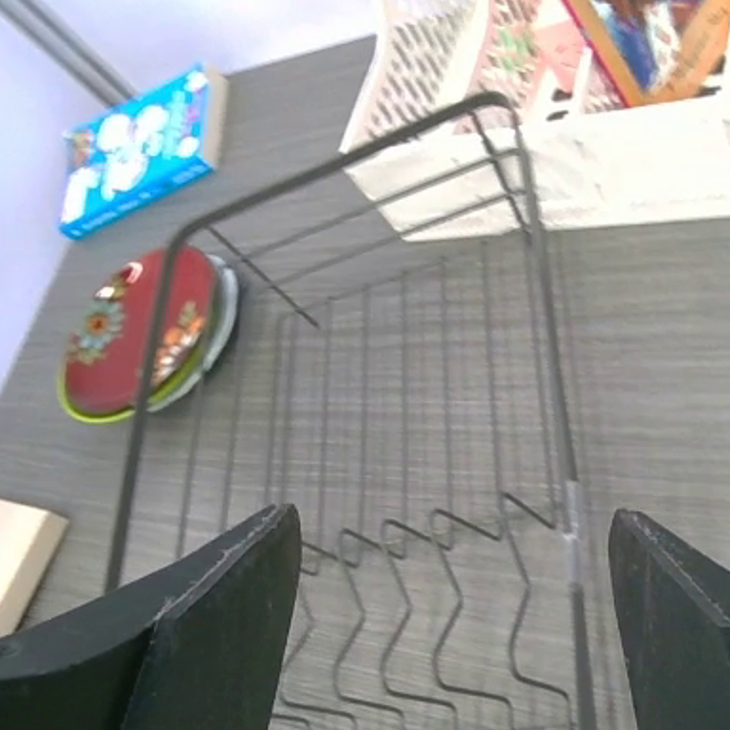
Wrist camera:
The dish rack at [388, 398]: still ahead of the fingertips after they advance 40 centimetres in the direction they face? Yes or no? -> No.
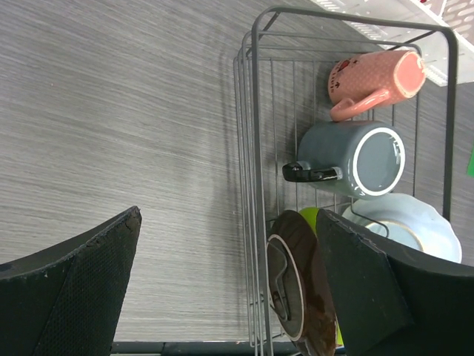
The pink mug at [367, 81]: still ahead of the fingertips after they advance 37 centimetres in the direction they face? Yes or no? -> No.
